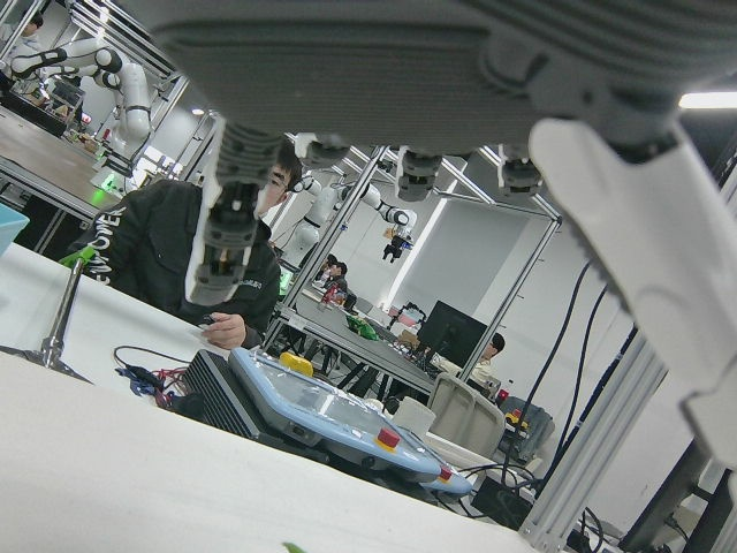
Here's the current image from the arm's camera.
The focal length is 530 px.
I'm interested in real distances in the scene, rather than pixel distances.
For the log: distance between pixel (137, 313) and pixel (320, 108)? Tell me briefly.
1010mm or so.

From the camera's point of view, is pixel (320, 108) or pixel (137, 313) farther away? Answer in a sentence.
Pixel (137, 313) is deeper.

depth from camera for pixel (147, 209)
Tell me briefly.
About 1350mm from the camera.

